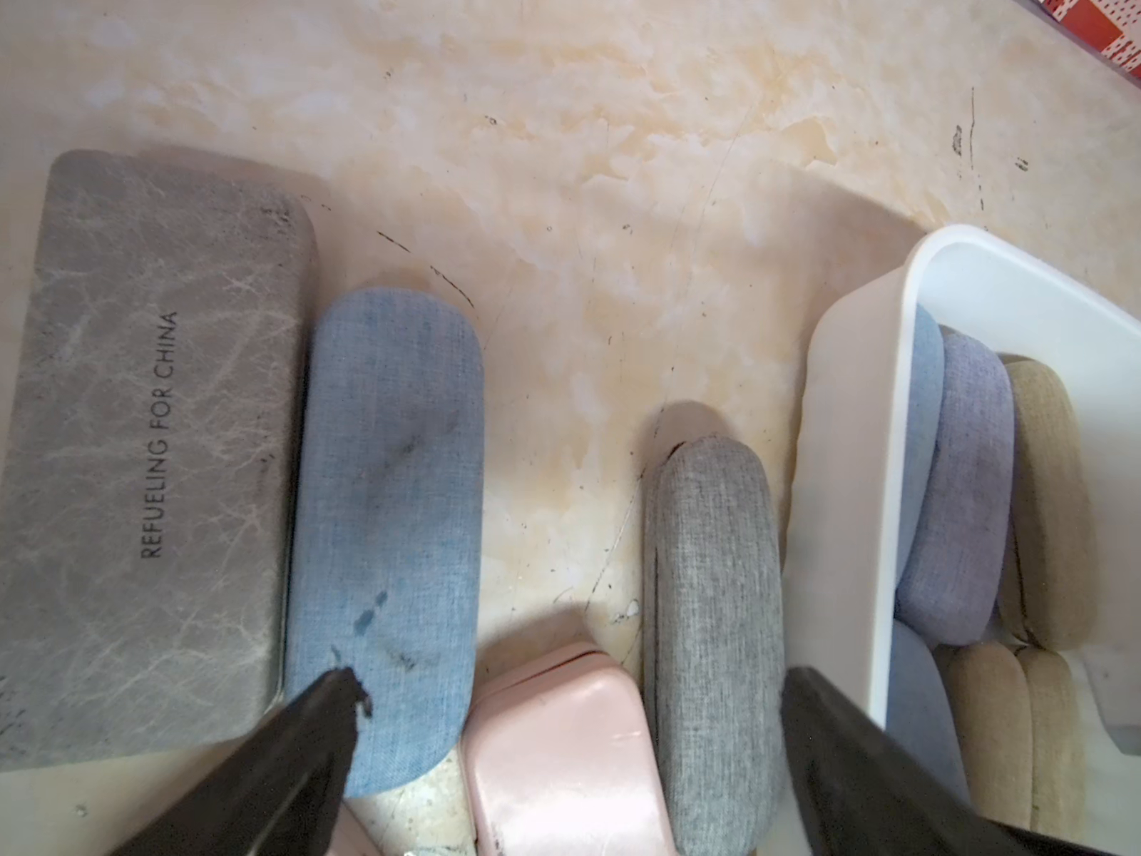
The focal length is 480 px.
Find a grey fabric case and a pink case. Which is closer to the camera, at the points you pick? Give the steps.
Grey fabric case: pixel (713, 581), depth ≈ 19.3 cm
Pink case: pixel (556, 750), depth ≈ 17.2 cm
Compare the depths: 17.2 < 19.3
Closer: pink case
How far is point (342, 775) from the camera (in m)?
0.092
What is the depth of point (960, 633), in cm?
24.6
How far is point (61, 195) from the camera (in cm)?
13.4
